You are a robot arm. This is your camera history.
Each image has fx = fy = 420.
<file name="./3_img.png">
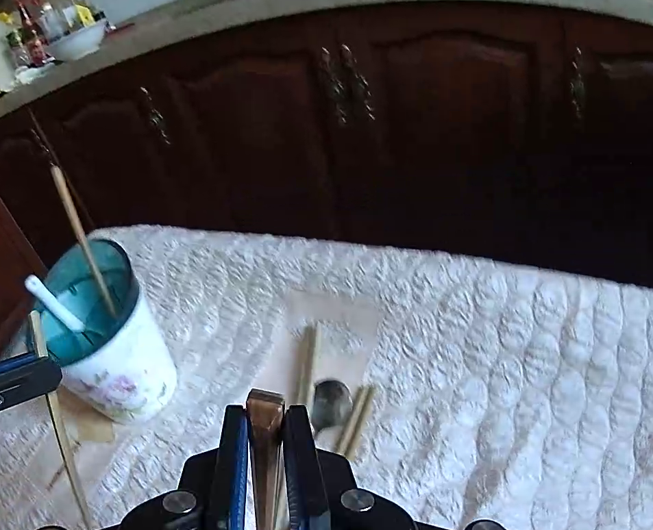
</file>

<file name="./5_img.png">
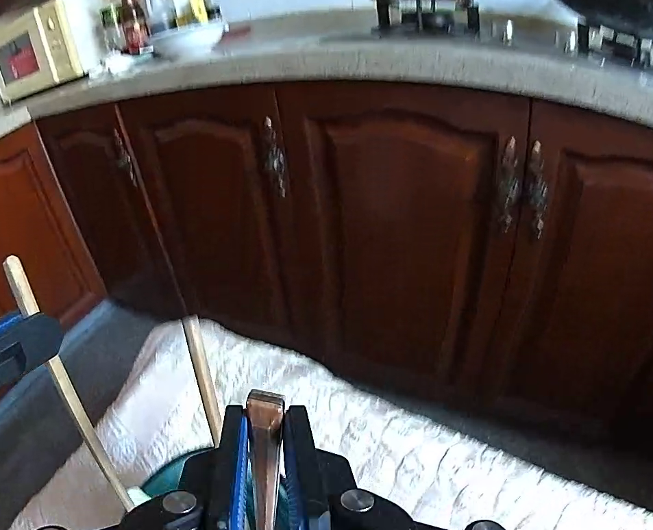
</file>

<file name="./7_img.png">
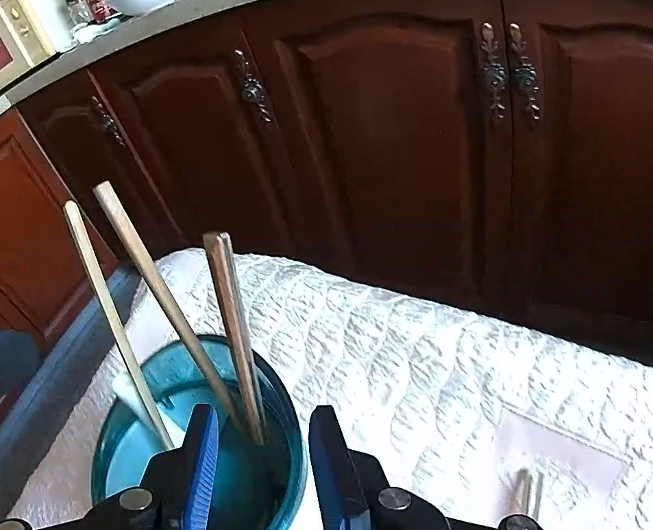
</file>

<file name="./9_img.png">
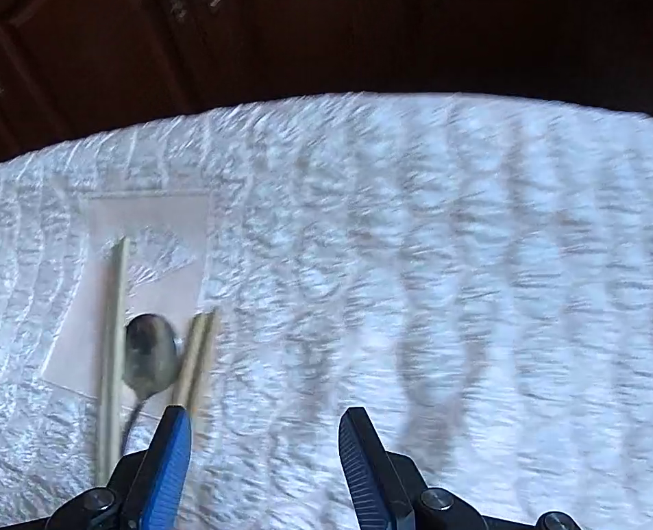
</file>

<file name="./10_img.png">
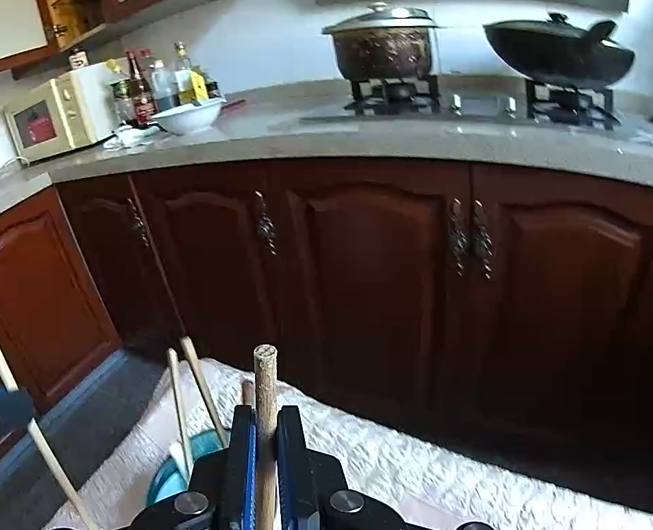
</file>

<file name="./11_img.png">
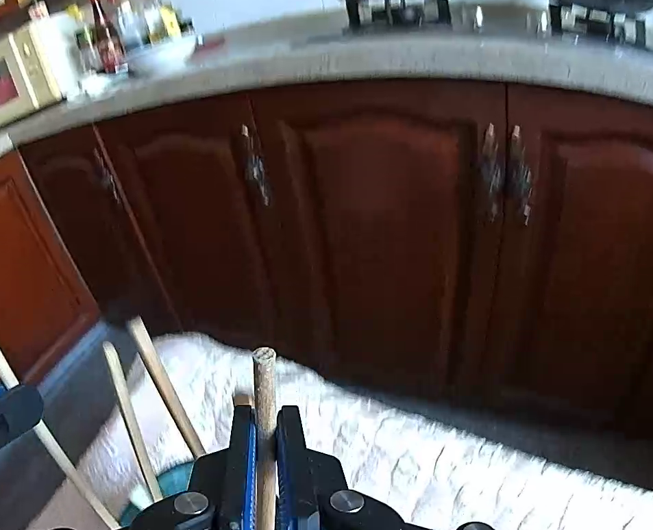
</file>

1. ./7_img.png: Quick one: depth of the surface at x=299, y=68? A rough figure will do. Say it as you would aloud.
Six hundred twenty-seven millimetres.
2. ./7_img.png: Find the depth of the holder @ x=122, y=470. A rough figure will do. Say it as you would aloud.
One hundred ninety-three millimetres.
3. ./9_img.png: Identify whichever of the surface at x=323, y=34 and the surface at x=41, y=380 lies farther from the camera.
The surface at x=323, y=34.
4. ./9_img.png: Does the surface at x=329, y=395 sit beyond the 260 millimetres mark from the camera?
No.
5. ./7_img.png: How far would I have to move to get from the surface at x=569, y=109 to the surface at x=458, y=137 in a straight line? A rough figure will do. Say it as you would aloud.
One hundred eighty-five millimetres.
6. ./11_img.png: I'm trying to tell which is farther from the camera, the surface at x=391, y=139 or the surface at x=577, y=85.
The surface at x=391, y=139.
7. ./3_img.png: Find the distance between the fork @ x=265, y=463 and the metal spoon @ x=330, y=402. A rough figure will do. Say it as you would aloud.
Two hundred twenty-six millimetres.
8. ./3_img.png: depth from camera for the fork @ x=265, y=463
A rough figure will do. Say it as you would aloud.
One hundred seven millimetres.
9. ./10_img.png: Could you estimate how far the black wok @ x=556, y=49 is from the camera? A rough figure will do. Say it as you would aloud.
Six hundred one millimetres.
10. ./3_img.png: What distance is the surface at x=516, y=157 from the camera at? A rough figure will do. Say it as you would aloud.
Seven hundred twenty-one millimetres.
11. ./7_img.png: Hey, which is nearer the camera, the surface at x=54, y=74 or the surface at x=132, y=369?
The surface at x=132, y=369.
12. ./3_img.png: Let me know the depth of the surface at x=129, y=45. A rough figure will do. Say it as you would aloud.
Six hundred ninety-seven millimetres.
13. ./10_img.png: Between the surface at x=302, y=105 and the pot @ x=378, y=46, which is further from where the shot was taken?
The surface at x=302, y=105.
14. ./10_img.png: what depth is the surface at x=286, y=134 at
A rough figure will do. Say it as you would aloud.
Seven hundred thirty-nine millimetres.
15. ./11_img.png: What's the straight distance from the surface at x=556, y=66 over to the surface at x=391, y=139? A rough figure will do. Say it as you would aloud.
Two hundred seventy-one millimetres.
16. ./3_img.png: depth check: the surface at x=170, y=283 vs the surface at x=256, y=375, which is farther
The surface at x=170, y=283.
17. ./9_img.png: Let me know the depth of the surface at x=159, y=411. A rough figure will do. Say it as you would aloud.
One hundred eighty-six millimetres.
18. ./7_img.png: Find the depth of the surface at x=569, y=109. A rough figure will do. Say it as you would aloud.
Five hundred four millimetres.
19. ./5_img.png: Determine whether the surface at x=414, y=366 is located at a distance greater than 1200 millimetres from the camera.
No.
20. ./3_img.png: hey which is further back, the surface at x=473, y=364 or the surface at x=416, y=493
The surface at x=473, y=364.
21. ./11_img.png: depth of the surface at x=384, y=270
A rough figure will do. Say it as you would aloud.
Seven hundred fifty-eight millimetres.
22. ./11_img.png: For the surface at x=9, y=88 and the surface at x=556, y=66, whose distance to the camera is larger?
The surface at x=9, y=88.
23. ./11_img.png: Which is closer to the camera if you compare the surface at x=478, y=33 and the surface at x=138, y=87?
The surface at x=478, y=33.
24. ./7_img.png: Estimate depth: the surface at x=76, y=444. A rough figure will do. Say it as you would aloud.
Three hundred nineteen millimetres.
